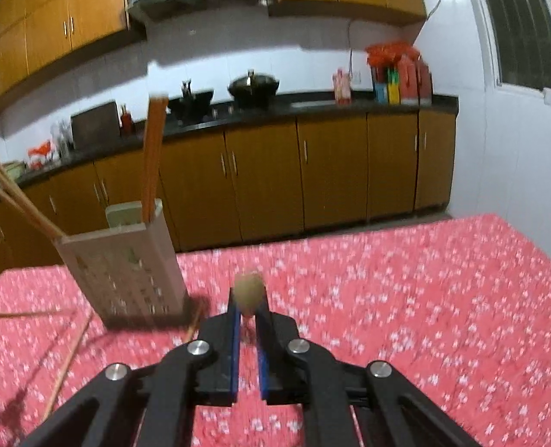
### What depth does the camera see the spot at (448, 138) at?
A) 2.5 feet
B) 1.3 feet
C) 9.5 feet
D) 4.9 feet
D

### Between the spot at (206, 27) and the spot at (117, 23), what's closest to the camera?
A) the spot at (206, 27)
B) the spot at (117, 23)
B

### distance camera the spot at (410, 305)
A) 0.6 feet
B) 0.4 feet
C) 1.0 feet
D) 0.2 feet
C

